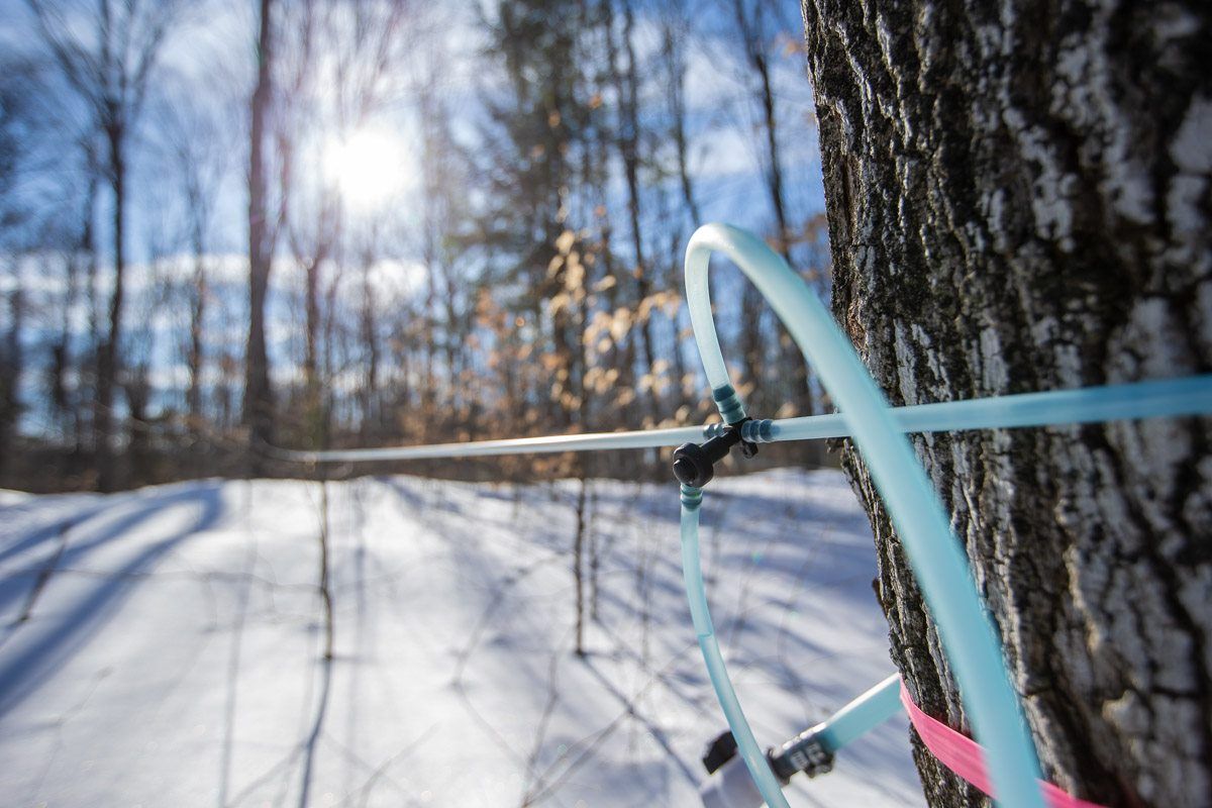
Which is closer to the camera if you compare the blue plastic tubing near (862, 714) and the black tubing connector near (708, 456)?
The black tubing connector
